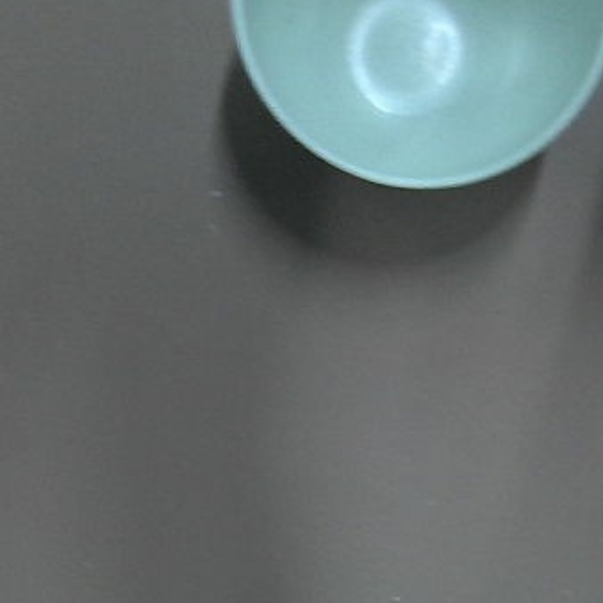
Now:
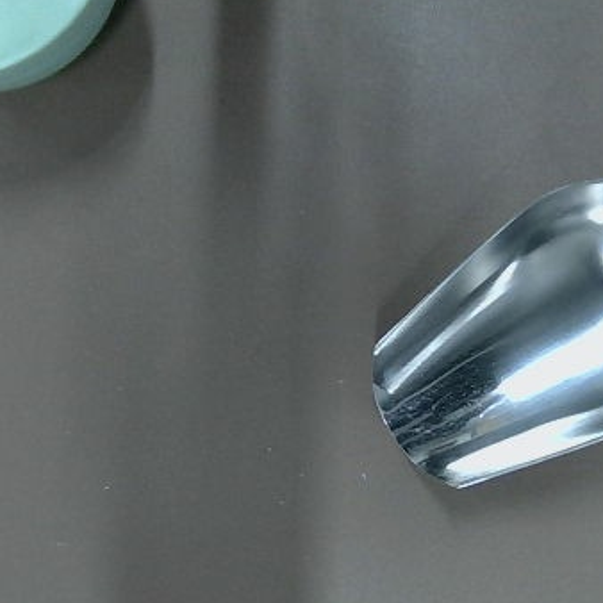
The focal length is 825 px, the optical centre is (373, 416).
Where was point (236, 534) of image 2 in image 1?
out of view
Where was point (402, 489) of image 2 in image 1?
out of view
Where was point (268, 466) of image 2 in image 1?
out of view
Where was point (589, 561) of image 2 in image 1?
out of view
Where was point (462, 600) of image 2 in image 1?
out of view
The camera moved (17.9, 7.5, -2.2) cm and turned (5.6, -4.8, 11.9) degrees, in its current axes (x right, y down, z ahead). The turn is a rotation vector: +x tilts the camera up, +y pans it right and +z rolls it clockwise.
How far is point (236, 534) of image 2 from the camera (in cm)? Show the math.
Match in image 1: out of view, so can't triangulate
Estimated depth ≈ 36.7 cm
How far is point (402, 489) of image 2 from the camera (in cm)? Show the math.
Match in image 1: out of view, so can't triangulate
Estimated depth ≈ 36.5 cm
